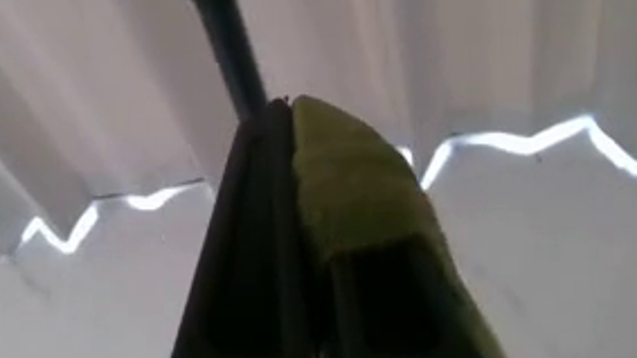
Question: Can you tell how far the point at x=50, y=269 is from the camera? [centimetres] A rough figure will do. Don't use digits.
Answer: one hundred fifty-five centimetres

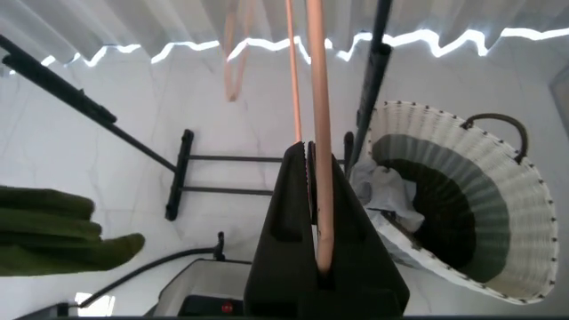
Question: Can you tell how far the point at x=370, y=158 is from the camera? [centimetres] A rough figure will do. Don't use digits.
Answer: seventy-one centimetres

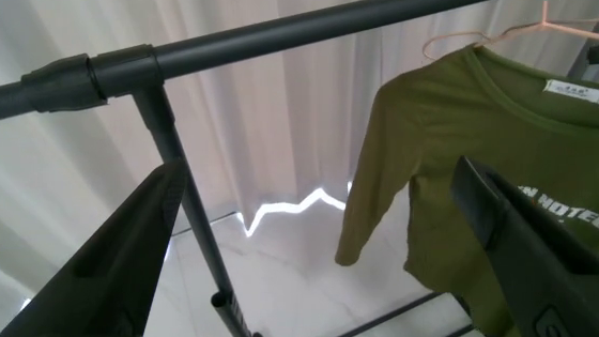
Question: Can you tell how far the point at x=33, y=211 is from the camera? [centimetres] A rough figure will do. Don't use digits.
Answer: one hundred four centimetres

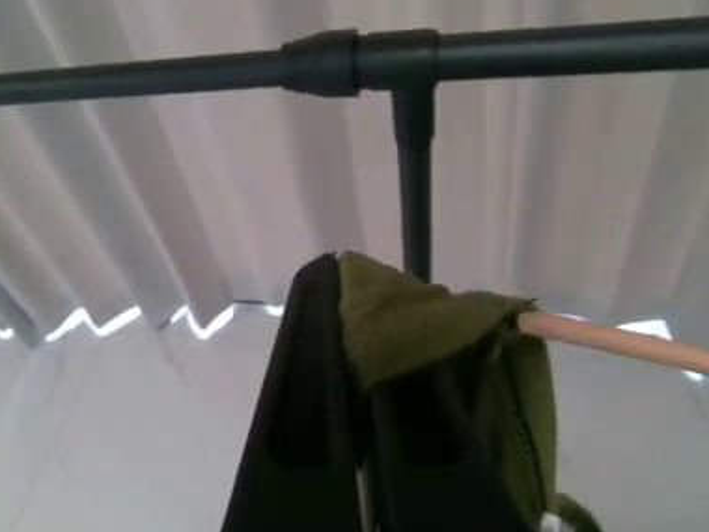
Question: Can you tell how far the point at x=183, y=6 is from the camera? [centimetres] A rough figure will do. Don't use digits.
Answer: ninety-nine centimetres

